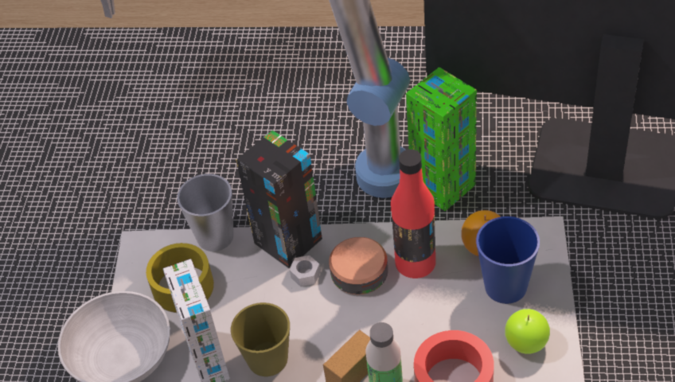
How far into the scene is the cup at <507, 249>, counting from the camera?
approx. 5.5ft
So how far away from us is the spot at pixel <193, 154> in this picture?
approx. 6.3ft
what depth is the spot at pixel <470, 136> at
approx. 5.7ft
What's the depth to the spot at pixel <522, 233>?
approx. 5.4ft
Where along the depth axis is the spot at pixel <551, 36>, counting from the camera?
approx. 5.4ft
